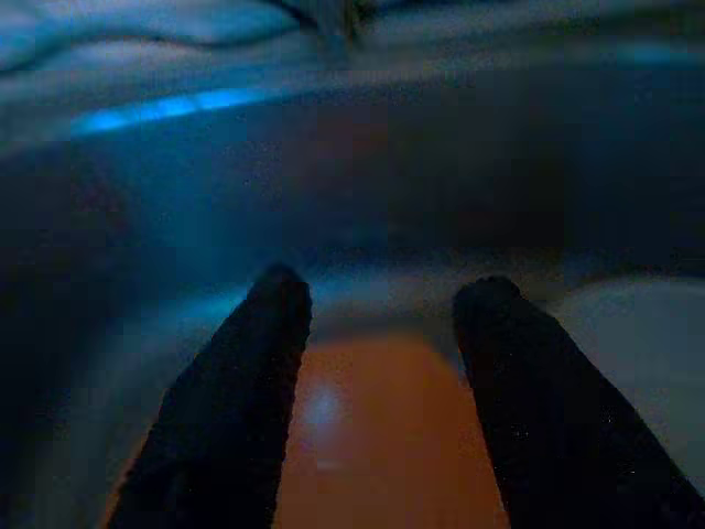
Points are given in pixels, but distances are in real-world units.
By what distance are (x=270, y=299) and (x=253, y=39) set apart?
10.68 inches

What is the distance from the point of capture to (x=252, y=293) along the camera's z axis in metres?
0.09

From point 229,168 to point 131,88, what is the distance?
0.08m

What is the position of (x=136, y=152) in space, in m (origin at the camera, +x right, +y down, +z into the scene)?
(-0.125, -0.062, 0.259)

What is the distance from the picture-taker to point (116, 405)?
0.968 feet

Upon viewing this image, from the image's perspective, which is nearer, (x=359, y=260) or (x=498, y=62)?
(x=498, y=62)

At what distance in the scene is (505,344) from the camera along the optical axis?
76 mm

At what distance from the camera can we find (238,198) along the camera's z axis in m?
0.28

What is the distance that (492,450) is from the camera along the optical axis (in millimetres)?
77

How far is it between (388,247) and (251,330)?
0.24 metres

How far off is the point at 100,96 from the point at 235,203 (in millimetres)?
99

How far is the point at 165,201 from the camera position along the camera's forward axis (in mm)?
277

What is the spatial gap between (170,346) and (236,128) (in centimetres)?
16.2

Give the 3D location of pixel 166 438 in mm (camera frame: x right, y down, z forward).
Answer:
(-24, 24, 58)

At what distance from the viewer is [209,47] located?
0.984 feet

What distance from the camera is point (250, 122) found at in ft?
0.84

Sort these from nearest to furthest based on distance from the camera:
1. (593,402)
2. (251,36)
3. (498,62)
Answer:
1. (593,402)
2. (498,62)
3. (251,36)

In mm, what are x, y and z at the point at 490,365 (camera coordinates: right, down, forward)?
(26, 20, 81)

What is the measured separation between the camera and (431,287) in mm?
315

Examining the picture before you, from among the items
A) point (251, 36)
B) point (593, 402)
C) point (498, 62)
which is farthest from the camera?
point (251, 36)

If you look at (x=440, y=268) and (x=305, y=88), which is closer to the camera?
(x=305, y=88)
